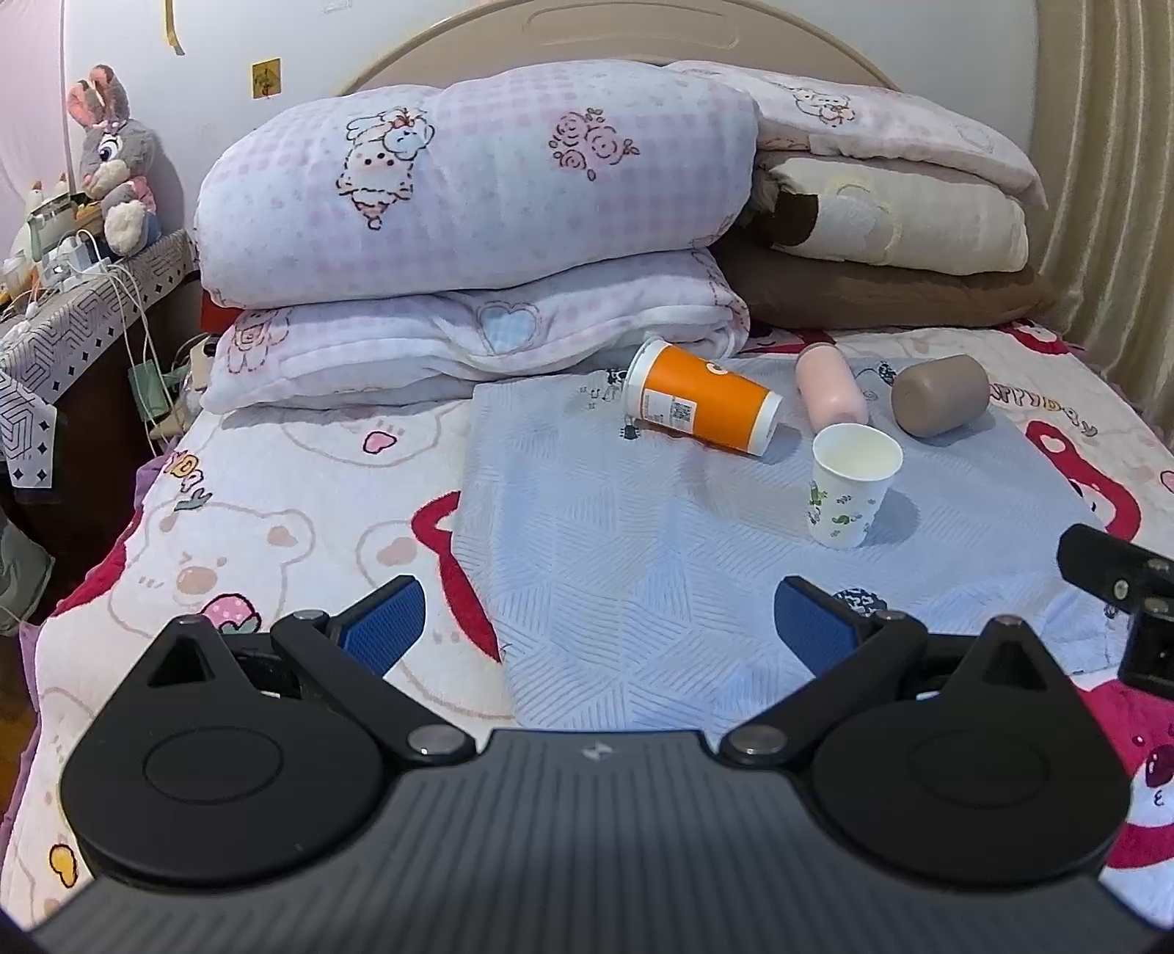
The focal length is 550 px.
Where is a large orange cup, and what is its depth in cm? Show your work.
Location: (674, 389)
Opposite edges: (627, 372), (774, 418)
Apparent size = sqrt((774 - 627)^2 + (418 - 372)^2) = 154 px
Real size ≈ 13.8 cm
Depth = focal length * real size / apparent size = 550 * 13.8 / 154 = 49.3 cm
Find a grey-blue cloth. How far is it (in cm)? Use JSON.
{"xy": [625, 561], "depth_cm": 40.5}
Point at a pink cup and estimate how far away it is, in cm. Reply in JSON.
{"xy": [829, 392], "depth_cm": 49.0}
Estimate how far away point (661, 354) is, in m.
0.498
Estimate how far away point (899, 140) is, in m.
0.590
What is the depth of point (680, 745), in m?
0.060
